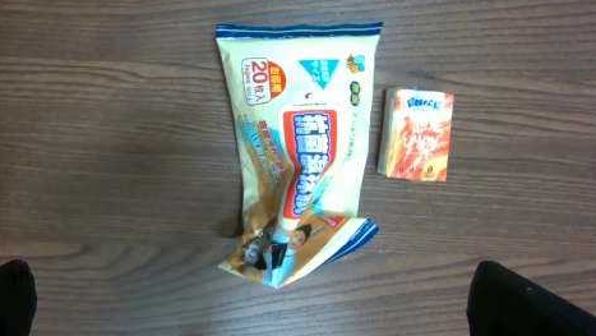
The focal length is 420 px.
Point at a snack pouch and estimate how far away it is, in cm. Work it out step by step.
Location: (298, 67)
Endpoints: (299, 25), (302, 276)
Size in pixels = √((302 − 299)² + (276 − 25)²) = 251 px
Physical size ≈ 20.2 cm
Distance = focal length × physical size / size in pixels = 420 × 20.2 / 251 = 33.8 cm
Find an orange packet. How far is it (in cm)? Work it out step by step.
Location: (414, 155)
Endpoints: (411, 179), (420, 90)
Size in pixels = √((420 − 411)² + (179 − 90)²) = 89 px
Physical size ≈ 7.3 cm
Distance = focal length × physical size / size in pixels = 420 × 7.3 / 89 = 34.4 cm
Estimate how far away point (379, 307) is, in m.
0.375
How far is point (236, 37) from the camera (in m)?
0.343
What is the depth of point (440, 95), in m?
0.336
